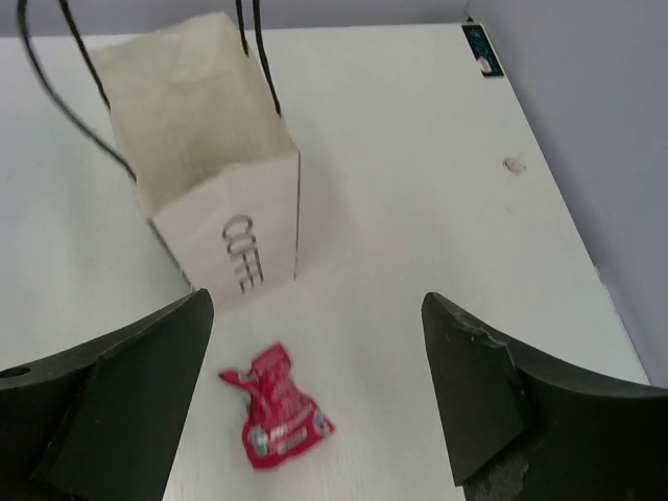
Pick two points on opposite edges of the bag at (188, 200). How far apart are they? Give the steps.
True size ≈ 21.9 cm
Edges: (145, 36), (216, 305)
Size in the image = sqrt((216 - 145)^2 + (305 - 36)^2) = 278 px
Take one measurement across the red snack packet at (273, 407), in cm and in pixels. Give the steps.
True size ≈ 9.2 cm
Edges: (251, 363), (297, 456)
Size in the image = sqrt((297 - 251)^2 + (456 - 363)^2) = 104 px
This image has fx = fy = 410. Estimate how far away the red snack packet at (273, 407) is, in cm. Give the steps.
Depth = focal length * true size / size in the image = 410 * 9.2 / 104 = 36.3 cm
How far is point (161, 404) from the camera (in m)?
0.107
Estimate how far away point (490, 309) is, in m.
0.454
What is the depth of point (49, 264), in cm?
41.4
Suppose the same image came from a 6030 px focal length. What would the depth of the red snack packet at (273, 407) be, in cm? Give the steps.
Depth = focal length * true size / size in the image = 6030 * 9.2 / 104 = 533.4 cm
